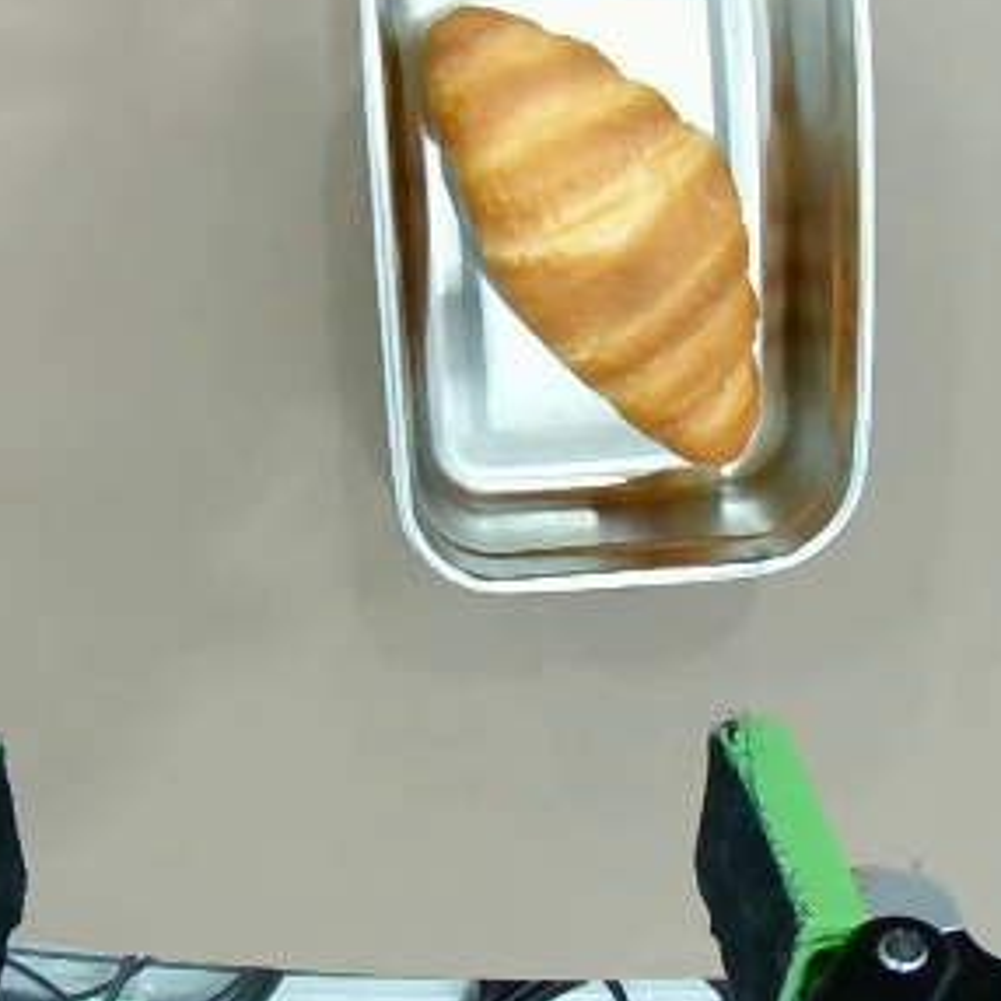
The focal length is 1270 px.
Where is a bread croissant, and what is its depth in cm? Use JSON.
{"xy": [603, 201], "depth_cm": 30.8}
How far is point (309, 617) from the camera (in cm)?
39.5
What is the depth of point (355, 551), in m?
0.389
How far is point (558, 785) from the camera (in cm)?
40.9
